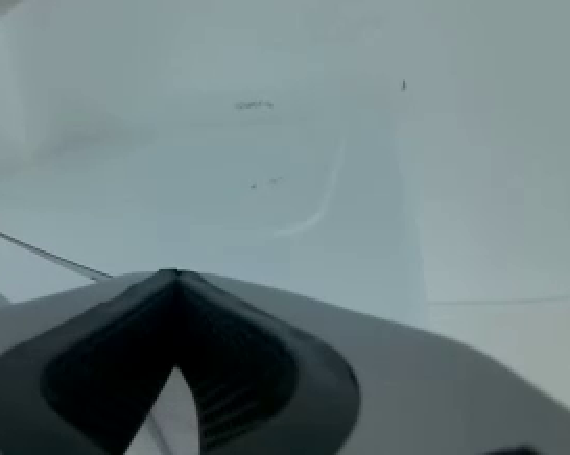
Query: Estimate the distance between the camera and the surface at <255, 26>.
Result: 31.4 cm.
Query: Estimate the distance between the camera and the surface at <376, 94>.
Result: 32.7 cm.
Query: Estimate the distance between the camera and the surface at <74, 136>.
Result: 48.4 cm.
Query: Estimate the distance between the camera and the surface at <170, 103>.
Result: 39.4 cm.
